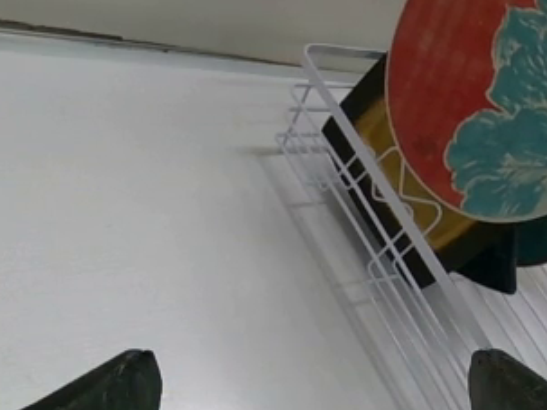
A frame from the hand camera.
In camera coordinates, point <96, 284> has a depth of 50.4 centimeters.
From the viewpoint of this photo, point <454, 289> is 56.1 centimeters away.
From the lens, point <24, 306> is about 46.9 centimeters away.
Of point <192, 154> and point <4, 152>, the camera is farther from point <192, 154>.
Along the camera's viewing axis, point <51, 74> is 62.6 centimeters out.
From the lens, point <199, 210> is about 59.7 centimeters away.
